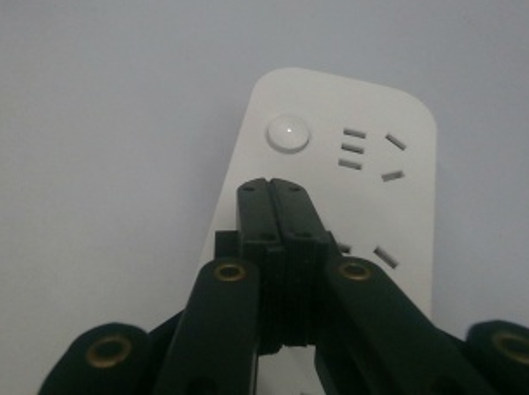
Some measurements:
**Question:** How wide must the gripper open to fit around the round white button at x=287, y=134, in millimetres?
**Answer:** ~15 mm

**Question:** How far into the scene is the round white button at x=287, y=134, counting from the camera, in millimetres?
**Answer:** ~129 mm

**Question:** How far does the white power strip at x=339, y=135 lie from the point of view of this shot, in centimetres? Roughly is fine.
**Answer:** ~13 cm

